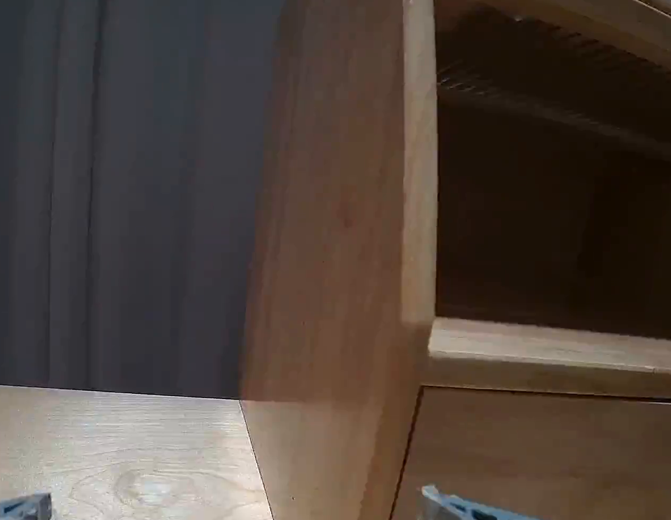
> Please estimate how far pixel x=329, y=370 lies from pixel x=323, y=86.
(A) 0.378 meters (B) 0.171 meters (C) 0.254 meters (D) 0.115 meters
(B)
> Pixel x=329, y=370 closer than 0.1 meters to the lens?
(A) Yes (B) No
(B)
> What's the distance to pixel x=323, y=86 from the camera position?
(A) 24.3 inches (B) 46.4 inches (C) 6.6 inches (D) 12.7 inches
(D)
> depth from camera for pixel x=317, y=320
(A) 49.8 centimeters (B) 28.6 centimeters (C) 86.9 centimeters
(B)
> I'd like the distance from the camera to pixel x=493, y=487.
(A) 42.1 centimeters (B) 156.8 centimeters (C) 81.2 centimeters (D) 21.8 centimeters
(D)
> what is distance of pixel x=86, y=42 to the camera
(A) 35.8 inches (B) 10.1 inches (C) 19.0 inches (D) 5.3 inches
(A)
